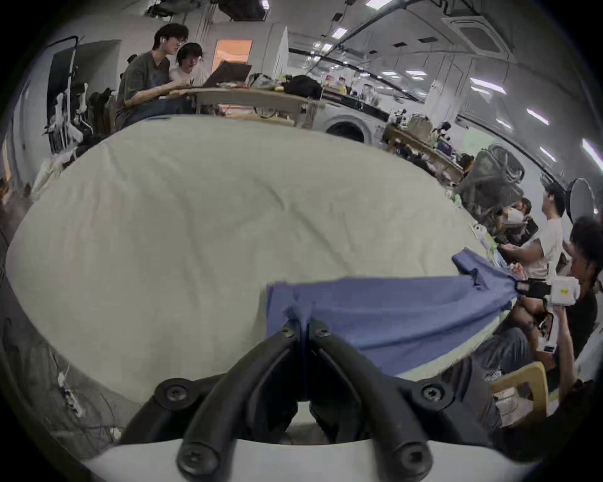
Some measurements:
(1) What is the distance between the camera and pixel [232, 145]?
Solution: Its depth is about 17.5 in.
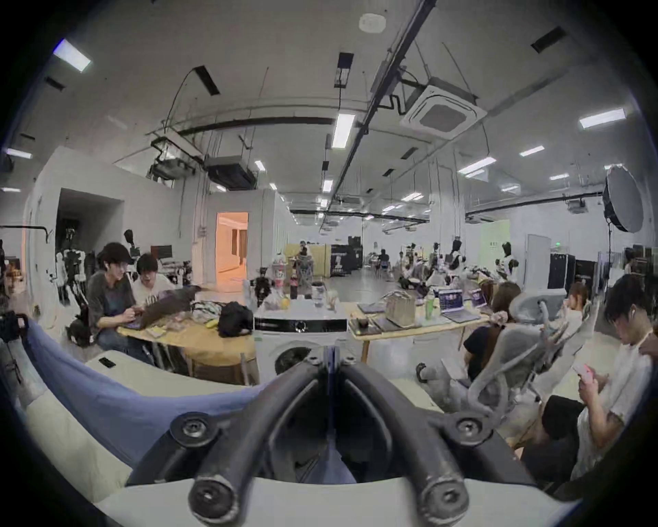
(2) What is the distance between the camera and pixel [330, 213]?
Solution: Its depth is about 328.0 in.
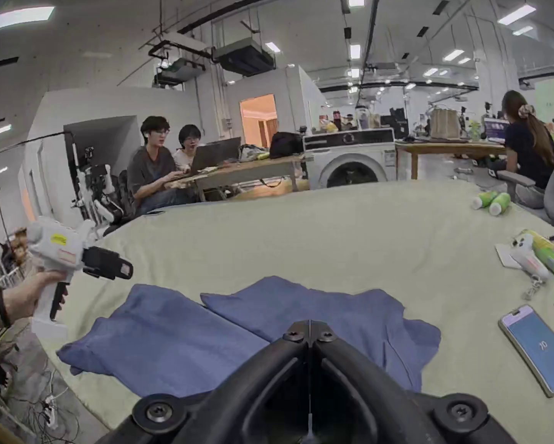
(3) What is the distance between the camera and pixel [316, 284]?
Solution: Its depth is about 14.7 in.
